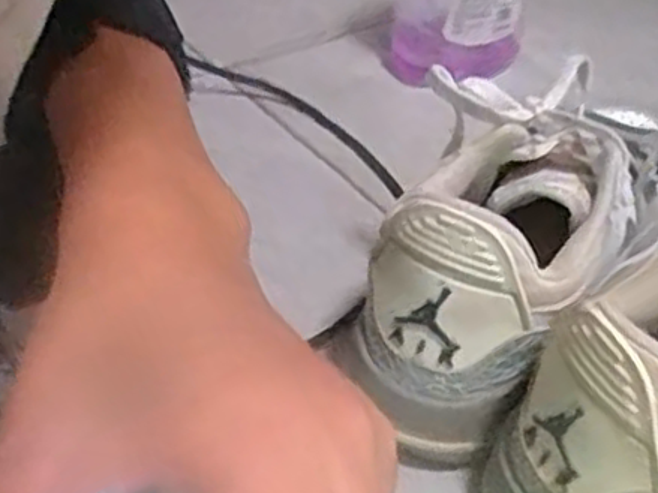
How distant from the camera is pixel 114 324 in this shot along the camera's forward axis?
176 millimetres

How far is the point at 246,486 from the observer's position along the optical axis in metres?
0.14

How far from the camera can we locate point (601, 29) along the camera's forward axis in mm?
645

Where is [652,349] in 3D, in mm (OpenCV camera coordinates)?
(96, 31, 272)

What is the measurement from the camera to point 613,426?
0.28 meters

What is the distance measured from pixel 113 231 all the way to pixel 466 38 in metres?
0.41

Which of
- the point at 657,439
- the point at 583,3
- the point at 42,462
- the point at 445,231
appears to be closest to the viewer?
the point at 42,462

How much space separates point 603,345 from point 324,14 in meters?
0.74

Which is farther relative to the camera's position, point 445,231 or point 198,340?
point 445,231

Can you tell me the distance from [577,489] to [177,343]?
17.6 centimetres

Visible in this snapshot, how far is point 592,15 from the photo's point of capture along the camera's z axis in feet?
2.15

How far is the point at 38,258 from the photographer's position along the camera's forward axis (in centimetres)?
27.7

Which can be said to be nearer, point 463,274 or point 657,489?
point 657,489

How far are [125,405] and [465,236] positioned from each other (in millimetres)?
174

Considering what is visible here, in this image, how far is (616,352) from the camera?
272 mm

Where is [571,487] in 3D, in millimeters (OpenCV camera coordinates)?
(78, 78, 297)

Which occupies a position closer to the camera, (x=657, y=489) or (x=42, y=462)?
(x=42, y=462)

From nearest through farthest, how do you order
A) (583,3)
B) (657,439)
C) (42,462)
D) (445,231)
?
(42,462), (657,439), (445,231), (583,3)

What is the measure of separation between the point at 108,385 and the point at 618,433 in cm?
17.3

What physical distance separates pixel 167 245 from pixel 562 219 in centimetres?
19.8

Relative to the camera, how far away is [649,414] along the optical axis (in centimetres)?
26.7

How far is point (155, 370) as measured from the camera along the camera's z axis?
16.2 cm

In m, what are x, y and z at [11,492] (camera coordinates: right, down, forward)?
(-0.053, 0.041, 0.159)
